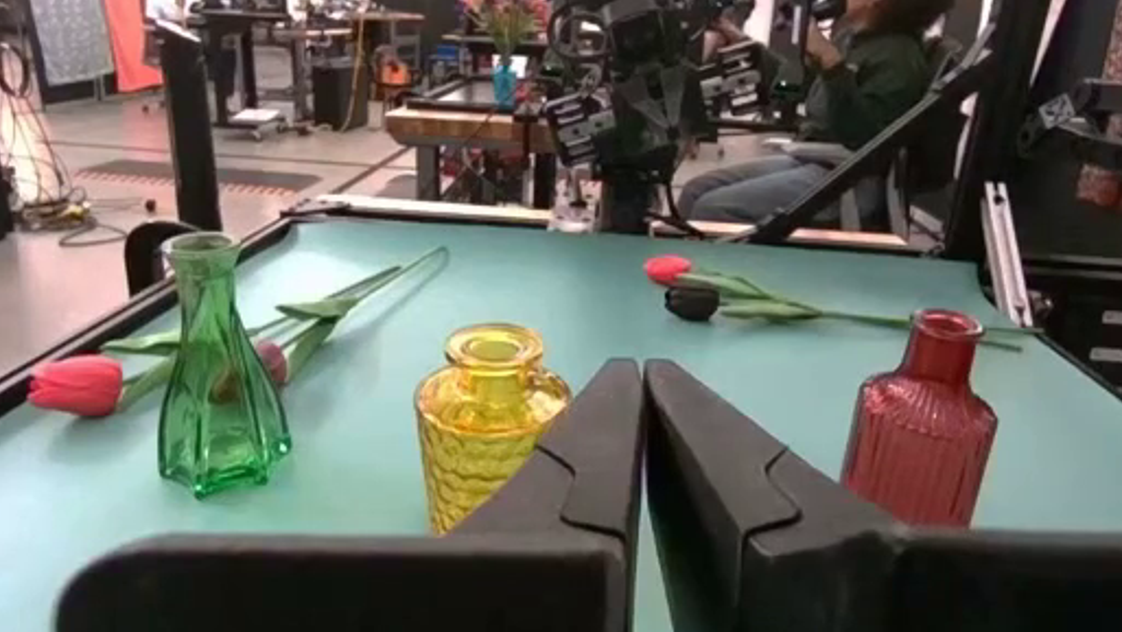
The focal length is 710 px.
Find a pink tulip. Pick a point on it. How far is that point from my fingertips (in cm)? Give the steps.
Where the fingertips would meet: at (647, 396), depth ≈ 11.0 cm
Pink tulip: at (75, 388), depth ≈ 41.0 cm
Ahead = object depth - fingertip depth = 41.0 - 11.0 = 30.0 cm
Right of the fingertips ≈ -30.6 cm
Down from the fingertips ≈ 4.9 cm
Total distance = √(ahead² + right² + down²) = √(30.0² + (-30.6)² + 4.9²) = 43.1 cm
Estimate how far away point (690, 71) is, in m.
0.56
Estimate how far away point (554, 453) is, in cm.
7.3
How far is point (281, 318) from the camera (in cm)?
56.9
